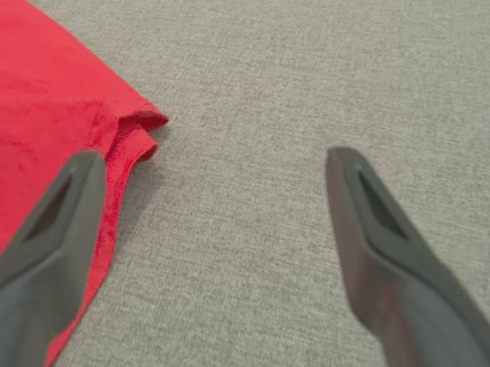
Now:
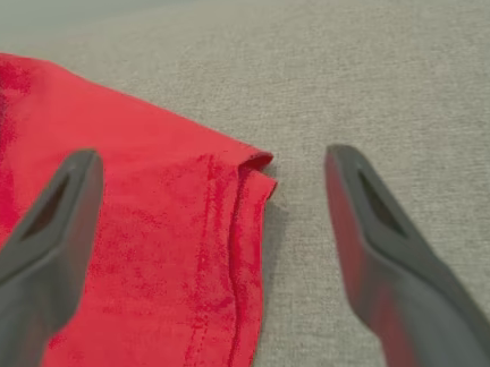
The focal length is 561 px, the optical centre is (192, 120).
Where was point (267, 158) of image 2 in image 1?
[160, 119]
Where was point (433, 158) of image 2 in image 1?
[316, 158]
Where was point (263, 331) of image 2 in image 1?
[96, 282]
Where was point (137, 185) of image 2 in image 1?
[24, 115]
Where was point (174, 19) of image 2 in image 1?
out of view
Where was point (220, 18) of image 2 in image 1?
out of view
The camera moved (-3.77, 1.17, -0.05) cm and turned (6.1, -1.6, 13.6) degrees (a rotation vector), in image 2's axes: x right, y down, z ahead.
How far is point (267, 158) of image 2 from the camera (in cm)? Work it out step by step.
Same point in image 1: (160, 119)
Lens distortion: small
With the camera's turn undone = (160, 119) rotated by (-6.1, 1.6, -13.6) degrees = (183, 184)
Disparity in x = 183 - 267 = -84 px
Pixels from centre = 183 - 192 = -9 px
Depth = (focal length * move right - pixels from centre * move ahead) / disparity = (561 * (-3.77) - (-9) * (-0.05)) / (-84) = (-2114.97 - 0.45) / (-84) = -2115.42 / (-84) = 25.2 cm
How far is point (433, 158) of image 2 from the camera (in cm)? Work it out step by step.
Same point in image 1: (316, 158)
Lens distortion: small
With the camera's turn undone = (316, 158) rotated by (-6.1, 1.6, -13.6) degrees = (346, 186)
Disparity in x = 346 - 433 = -87 px
Pixels from centre = 346 - 192 = 154 px
Depth = (focal length * move right - pixels from centre * move ahead) / disparity = (561 * (-3.77) - 154 * (-0.05)) / (-87) = (-2114.97 - (-7.7)) / (-87) = -2107.27 / (-87) = 24.2 cm
